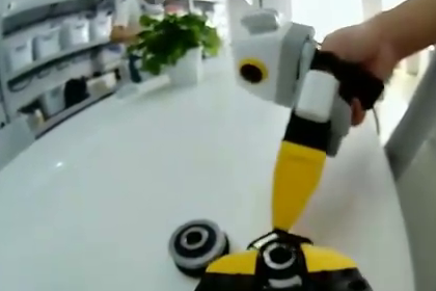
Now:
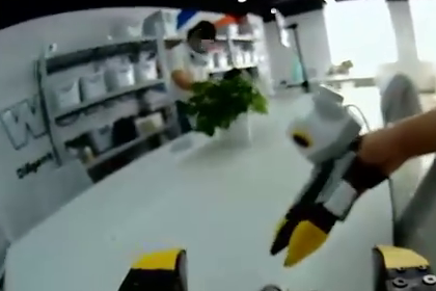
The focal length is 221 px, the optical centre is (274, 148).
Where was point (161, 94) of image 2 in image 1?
[116, 53]
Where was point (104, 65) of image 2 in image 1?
[60, 23]
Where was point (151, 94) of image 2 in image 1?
[105, 54]
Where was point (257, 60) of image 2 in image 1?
[217, 22]
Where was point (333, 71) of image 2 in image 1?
hidden
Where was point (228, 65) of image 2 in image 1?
hidden
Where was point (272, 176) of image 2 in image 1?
[219, 103]
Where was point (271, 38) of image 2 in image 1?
[233, 2]
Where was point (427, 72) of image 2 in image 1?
hidden
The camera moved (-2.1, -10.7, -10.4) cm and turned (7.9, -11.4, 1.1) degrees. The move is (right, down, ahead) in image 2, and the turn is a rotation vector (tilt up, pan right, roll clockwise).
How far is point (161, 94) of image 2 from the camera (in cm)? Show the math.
Same point in image 1: (116, 53)
Lens distortion: too large to triangulate
Estimated depth ≈ 268.2 cm
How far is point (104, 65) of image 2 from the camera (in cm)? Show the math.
Same point in image 1: (60, 23)
Lens distortion: too large to triangulate
Estimated depth ≈ 194.5 cm
